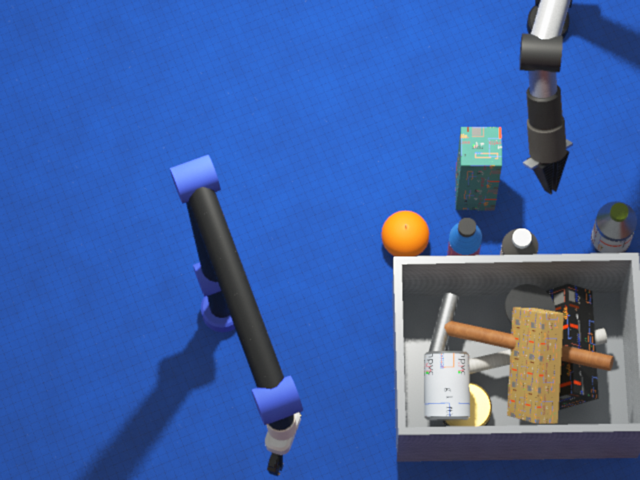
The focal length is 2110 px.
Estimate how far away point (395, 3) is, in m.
3.804
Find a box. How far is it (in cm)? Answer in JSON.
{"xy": [478, 168], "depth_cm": 348.4}
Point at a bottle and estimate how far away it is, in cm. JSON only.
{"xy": [465, 239], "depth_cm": 349.6}
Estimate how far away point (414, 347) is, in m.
3.574
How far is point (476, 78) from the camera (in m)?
3.750
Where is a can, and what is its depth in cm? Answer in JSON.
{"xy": [446, 385], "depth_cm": 339.7}
